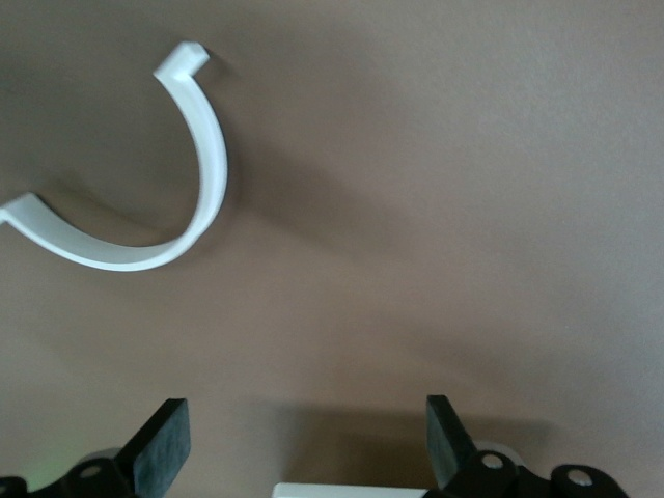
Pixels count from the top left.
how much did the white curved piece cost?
The photo can't tell you what it cost.
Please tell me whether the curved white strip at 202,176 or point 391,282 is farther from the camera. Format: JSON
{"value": "point 391,282"}
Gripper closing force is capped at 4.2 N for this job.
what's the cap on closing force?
Closing force is capped at 4.2 N.
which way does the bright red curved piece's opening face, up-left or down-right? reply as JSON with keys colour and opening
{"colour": "white, not red", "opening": "up-left"}
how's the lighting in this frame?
Dim, with soft shadows.
